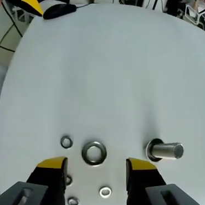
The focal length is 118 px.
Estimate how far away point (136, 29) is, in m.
0.238
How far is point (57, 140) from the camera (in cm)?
16.5
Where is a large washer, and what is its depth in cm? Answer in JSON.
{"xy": [94, 152], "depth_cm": 15.8}
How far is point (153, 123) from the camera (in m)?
0.166
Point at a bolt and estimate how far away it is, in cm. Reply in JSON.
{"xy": [166, 150], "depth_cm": 10.5}
